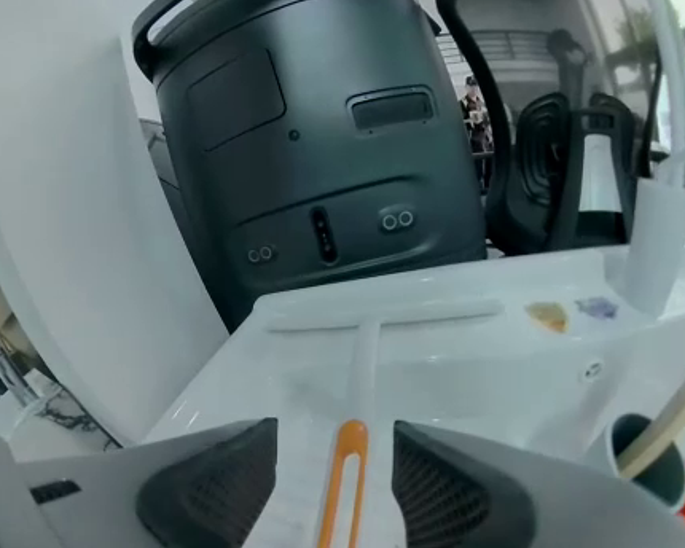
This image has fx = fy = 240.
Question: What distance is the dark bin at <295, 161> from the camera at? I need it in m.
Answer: 0.34 m

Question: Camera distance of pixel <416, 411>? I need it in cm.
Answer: 16 cm

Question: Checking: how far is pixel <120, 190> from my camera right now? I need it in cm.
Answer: 24 cm

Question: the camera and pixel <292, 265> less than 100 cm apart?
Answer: yes

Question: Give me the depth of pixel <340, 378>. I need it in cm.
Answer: 19 cm

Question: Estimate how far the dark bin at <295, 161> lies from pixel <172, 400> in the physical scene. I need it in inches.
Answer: 15 in

